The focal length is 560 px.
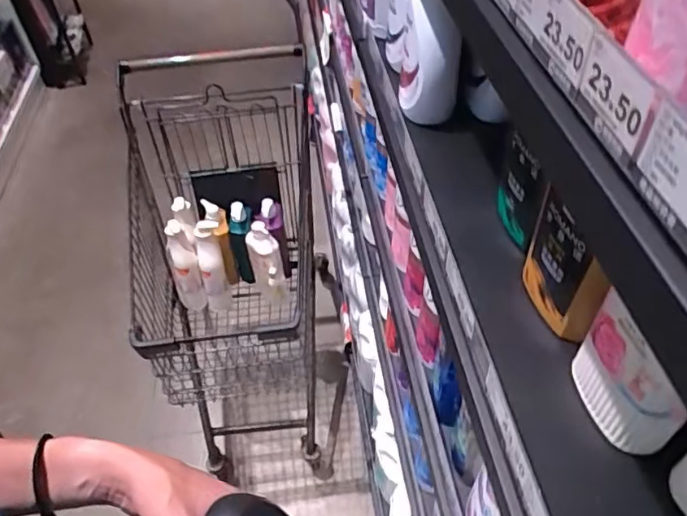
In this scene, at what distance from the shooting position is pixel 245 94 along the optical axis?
4.548ft

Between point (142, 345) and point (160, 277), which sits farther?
point (160, 277)

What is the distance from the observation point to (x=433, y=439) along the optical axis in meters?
0.782

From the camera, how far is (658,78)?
0.215 meters

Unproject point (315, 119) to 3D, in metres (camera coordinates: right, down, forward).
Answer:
(-0.128, -0.639, 2.588)

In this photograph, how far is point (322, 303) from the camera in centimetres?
208.8

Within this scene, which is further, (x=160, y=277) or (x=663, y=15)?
(x=160, y=277)

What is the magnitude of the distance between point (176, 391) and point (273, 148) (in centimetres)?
64.4

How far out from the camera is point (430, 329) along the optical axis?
812 mm

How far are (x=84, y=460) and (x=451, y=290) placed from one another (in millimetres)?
369

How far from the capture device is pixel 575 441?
47.1 centimetres

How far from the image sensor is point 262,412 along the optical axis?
1.712 m

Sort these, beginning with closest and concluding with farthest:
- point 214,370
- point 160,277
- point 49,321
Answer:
point 214,370 → point 160,277 → point 49,321

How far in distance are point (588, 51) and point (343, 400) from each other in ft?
5.233

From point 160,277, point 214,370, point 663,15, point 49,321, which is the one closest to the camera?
point 663,15

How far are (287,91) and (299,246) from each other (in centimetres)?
42.2

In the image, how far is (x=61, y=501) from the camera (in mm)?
460

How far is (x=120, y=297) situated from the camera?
217.6cm

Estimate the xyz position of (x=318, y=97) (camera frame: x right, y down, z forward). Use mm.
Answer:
(-113, -719, 2512)

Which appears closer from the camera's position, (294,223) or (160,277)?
(160,277)

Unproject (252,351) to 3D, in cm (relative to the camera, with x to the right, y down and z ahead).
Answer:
(-17.7, 18.1, 109.2)

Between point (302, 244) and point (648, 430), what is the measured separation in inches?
47.74

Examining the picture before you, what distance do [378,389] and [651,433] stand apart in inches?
37.89
